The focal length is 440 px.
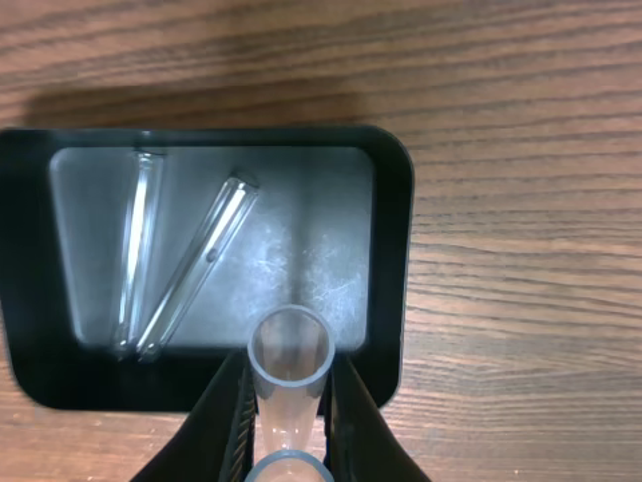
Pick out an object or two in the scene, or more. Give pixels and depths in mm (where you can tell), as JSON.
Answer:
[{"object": "glass test tube", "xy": [292, 354]}, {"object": "black tray", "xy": [392, 241], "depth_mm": 207}]

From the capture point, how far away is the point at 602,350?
0.809ft

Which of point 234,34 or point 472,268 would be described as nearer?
point 234,34

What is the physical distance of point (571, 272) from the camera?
0.773ft

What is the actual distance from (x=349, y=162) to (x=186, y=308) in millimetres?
115

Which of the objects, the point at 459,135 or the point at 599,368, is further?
the point at 599,368

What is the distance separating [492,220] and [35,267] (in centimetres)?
23.0

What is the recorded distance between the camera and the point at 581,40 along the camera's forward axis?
8.25 inches

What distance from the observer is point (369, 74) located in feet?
0.687

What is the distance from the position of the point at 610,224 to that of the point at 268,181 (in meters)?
0.175

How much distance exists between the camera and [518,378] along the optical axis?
0.249 metres

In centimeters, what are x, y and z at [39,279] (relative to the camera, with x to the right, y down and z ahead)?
(-14.1, 1.9, 20.8)

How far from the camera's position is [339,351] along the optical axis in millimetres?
237

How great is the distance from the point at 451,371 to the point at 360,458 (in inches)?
7.90

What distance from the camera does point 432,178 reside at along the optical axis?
22.2cm

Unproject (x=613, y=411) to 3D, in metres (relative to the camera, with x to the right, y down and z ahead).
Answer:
(0.165, 0.097, 0.255)

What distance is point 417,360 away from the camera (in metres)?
0.244

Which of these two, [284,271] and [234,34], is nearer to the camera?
[234,34]
